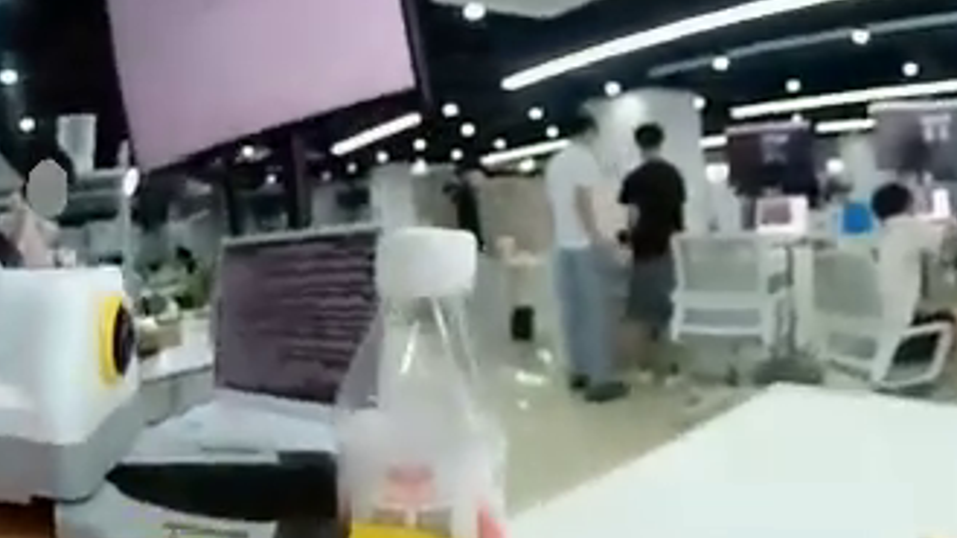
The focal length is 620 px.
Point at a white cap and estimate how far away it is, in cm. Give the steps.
Position in the image: (420, 266)
Endpoints: (376, 264), (475, 264)
Span in pixels = 475 - 376 = 99 px
Actual span ≈ 3.1 cm
Distance from the camera = focal length × actual span / span in pixels = 620 × 3.1 / 99 = 19.4 cm
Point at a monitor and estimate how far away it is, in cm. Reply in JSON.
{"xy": [260, 18], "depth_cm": 60.7}
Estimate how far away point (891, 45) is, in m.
4.871
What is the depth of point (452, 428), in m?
0.178
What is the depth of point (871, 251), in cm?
233.3
